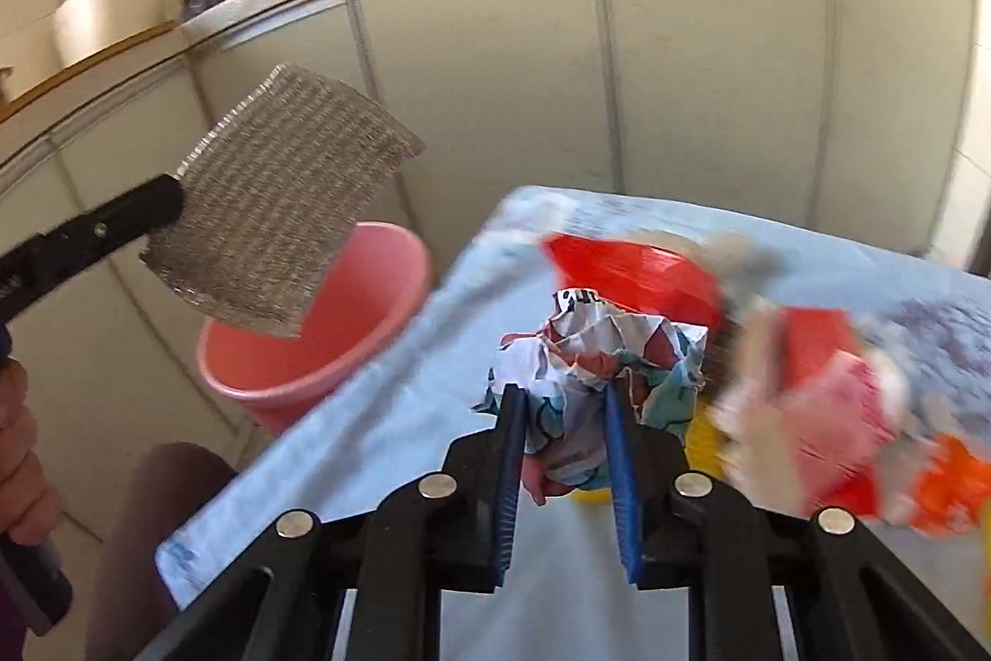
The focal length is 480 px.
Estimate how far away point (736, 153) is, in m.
0.79
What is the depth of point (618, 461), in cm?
9.2
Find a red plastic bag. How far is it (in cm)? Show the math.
Pixel: (630, 267)
Opposite edges: (550, 260), (722, 296)
Size in pixels = sqrt((722 - 550)**2 + (296 - 260)**2) = 176 px
Real size ~ 8.5 cm
Depth = focal length * real size / size in pixels = 480 * 8.5 / 176 = 23.2 cm
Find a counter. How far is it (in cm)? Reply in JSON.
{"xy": [377, 444], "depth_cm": 25.0}
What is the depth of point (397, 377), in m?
0.29
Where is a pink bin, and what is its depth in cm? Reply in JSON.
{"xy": [315, 350], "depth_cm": 45.8}
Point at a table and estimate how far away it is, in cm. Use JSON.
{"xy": [607, 651], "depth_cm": 15.4}
